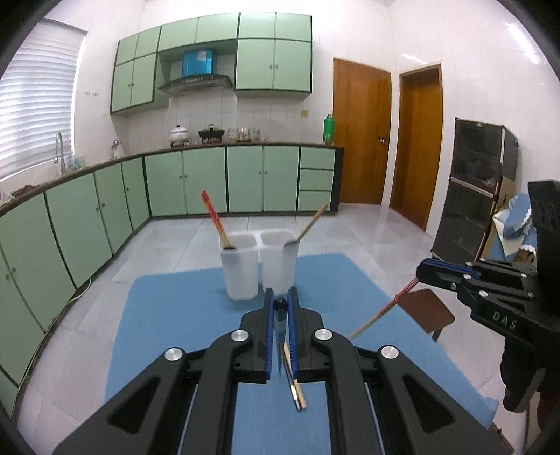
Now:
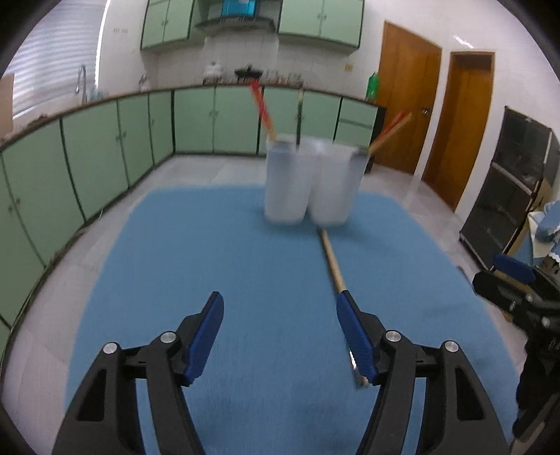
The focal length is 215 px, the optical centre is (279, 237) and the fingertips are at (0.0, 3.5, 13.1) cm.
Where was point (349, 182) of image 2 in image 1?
[286, 264]
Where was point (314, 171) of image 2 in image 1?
[257, 260]
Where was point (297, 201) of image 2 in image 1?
[249, 283]
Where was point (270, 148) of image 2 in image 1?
[221, 252]
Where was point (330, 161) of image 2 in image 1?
[268, 252]
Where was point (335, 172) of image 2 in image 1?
[274, 259]
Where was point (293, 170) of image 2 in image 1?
[241, 264]
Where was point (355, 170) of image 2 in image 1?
[289, 255]
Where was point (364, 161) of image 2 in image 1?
[295, 246]
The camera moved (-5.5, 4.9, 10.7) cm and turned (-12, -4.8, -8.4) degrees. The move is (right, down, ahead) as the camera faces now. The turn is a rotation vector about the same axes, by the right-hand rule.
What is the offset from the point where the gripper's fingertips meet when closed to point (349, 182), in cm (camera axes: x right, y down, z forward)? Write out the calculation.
In image 1: (286, 264)
Lens distortion: too large to triangulate
Estimated depth ≈ 29.3 cm
Right of the camera ≈ 10.2 cm
Down from the camera ≈ -8.0 cm
Offset = (right, down, depth) − fingertips = (10.2, -8.0, 29.3) − (0.0, 3.5, 13.1) = (10.2, -11.5, 16.2) cm
If I closed now, would that point be between the fingertips? no
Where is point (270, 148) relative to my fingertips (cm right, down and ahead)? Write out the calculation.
In image 1: (221, 252)
Lens distortion: too large to triangulate
Estimated depth ≈ 26.0 cm
Right of the camera ≈ -1.2 cm
Down from the camera ≈ -11.5 cm
Offset = (right, down, depth) − fingertips = (-1.2, -11.5, 26.0) − (0.0, 3.5, 13.1) = (-1.2, -15.0, 12.9) cm
If I closed now, would that point be between the fingertips? no
